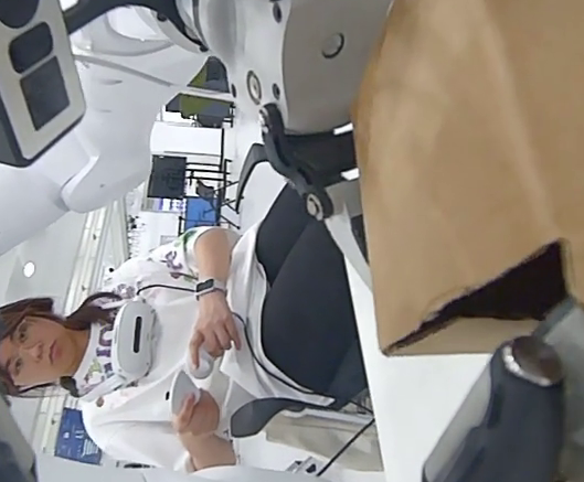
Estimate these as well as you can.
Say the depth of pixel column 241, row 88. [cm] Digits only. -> 18.7
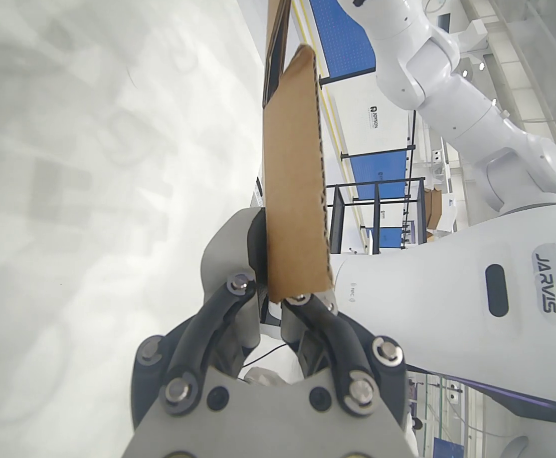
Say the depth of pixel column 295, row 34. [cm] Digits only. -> 226.8
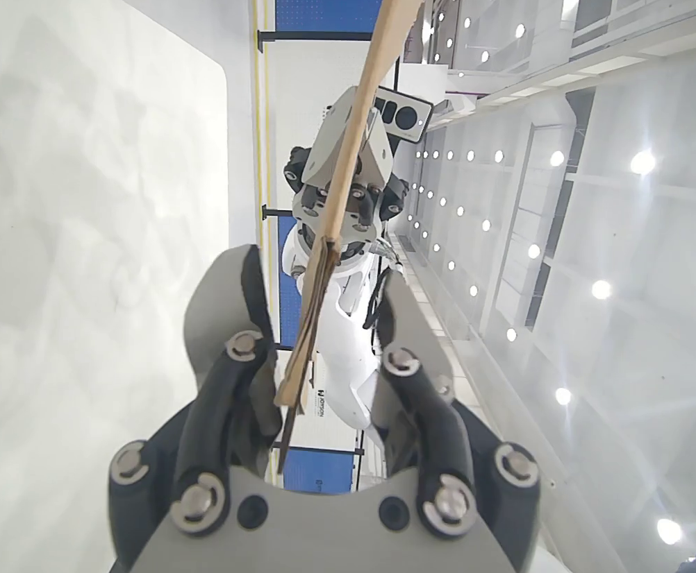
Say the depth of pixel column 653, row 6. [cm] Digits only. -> 283.7
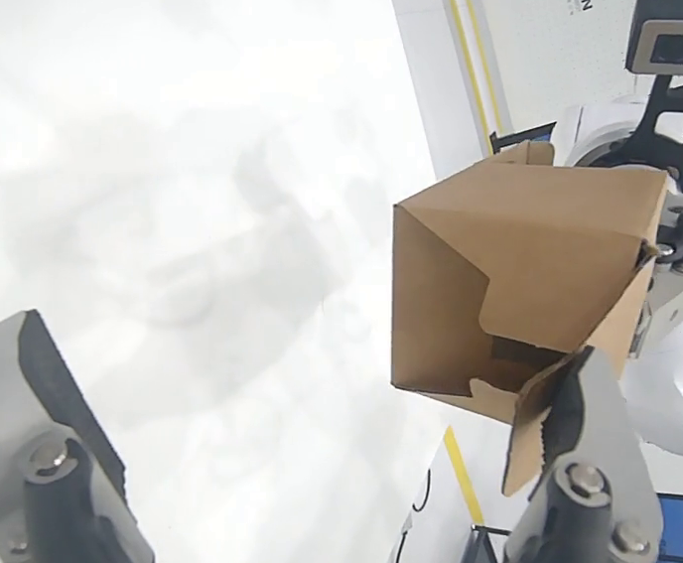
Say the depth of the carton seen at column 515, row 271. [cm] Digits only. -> 14.7
